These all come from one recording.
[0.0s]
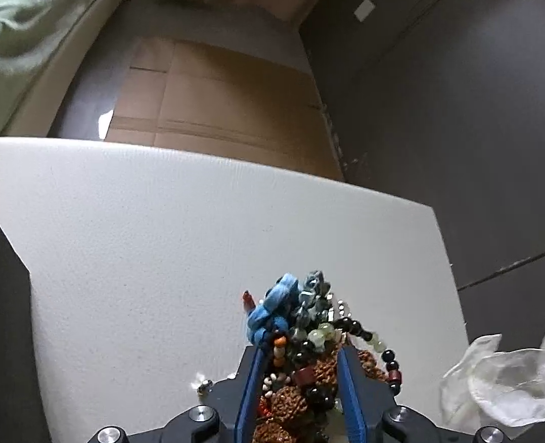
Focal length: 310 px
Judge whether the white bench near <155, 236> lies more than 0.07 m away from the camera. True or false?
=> true
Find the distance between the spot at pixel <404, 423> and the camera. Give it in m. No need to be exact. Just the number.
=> 0.06
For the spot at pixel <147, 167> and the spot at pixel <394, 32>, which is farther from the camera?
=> spot at pixel <394, 32>
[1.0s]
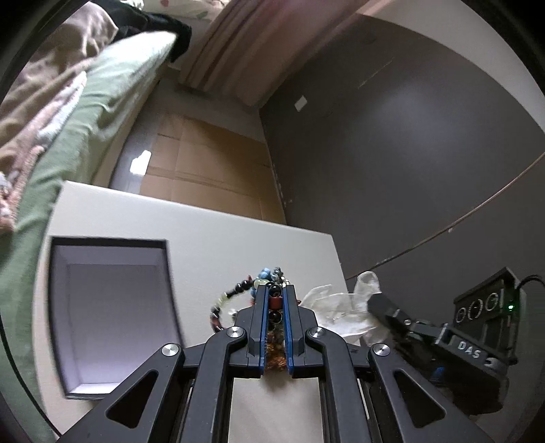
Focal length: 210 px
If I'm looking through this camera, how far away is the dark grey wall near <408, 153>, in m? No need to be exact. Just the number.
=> 0.57
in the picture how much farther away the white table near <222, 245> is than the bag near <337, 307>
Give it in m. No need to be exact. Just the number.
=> 0.08
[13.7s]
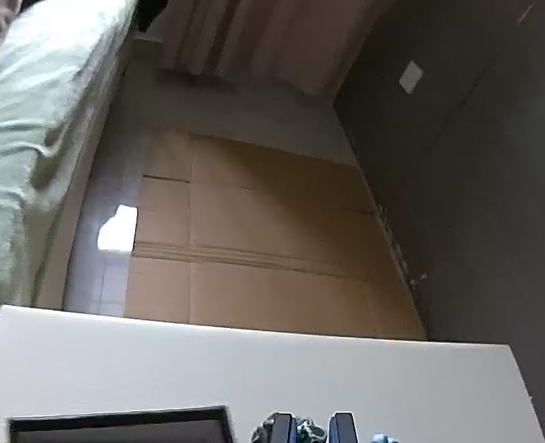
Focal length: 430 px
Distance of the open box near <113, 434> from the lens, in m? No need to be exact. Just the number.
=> 0.17
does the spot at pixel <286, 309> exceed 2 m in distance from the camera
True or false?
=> false
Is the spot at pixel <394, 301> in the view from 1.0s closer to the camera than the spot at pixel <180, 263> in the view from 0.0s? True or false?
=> false
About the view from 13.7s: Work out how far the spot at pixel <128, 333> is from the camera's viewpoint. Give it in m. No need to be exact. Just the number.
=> 0.25
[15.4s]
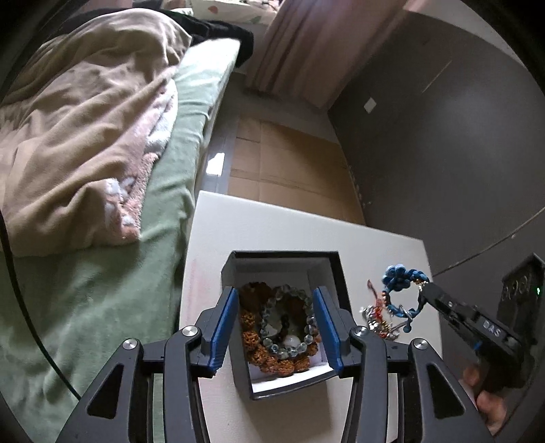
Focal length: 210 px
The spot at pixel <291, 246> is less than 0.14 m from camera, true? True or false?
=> false
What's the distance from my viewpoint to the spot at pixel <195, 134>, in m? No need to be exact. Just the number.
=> 0.29
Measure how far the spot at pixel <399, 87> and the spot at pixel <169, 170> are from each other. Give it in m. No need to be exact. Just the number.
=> 1.18
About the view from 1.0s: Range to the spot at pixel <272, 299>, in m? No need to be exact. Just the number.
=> 0.11
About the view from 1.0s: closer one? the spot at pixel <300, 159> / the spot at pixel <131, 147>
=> spot at pixel <131, 147>
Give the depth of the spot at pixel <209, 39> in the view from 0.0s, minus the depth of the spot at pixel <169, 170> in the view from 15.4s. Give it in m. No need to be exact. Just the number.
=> 0.77
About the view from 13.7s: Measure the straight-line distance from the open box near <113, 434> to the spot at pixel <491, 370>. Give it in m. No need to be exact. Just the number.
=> 0.31
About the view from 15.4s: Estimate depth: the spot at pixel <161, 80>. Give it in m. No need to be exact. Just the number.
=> 0.25
